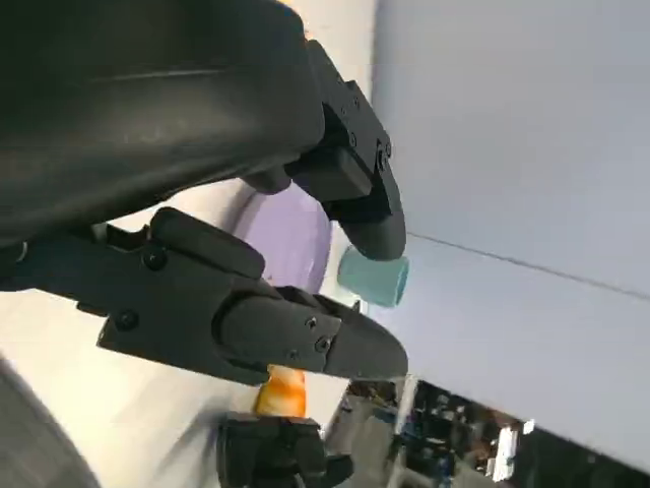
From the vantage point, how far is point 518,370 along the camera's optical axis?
0.753 metres

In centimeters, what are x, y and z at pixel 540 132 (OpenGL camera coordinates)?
(27.7, 14.9, -52.2)

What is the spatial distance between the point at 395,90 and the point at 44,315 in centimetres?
52.7

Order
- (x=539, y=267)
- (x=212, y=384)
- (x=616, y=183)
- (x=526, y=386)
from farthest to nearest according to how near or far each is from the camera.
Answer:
(x=526, y=386)
(x=539, y=267)
(x=616, y=183)
(x=212, y=384)

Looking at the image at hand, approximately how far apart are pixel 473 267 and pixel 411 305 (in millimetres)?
169

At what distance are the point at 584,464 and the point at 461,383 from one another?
2747 millimetres

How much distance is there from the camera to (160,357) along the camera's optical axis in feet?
0.269

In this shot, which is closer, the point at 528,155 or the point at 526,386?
the point at 528,155

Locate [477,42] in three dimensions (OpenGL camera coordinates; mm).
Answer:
(187, 259, -503)

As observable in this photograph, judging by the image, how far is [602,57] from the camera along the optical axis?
17.61 inches

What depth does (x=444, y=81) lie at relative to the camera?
0.549 m

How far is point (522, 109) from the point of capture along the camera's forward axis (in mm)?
518

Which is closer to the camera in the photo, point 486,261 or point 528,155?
point 528,155

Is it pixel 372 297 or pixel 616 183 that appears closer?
pixel 616 183

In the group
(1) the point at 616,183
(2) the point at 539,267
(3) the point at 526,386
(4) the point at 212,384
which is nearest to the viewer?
(4) the point at 212,384

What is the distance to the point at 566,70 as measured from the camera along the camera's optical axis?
47.3 cm

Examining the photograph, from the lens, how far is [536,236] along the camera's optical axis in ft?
1.973

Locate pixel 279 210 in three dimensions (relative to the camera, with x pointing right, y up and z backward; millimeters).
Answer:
(-51, 35, -406)

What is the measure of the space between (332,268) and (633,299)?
442mm

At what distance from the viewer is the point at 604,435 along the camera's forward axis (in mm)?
730

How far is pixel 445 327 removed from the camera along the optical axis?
31.19 inches

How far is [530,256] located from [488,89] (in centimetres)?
26.6

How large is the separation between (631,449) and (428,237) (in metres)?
0.538
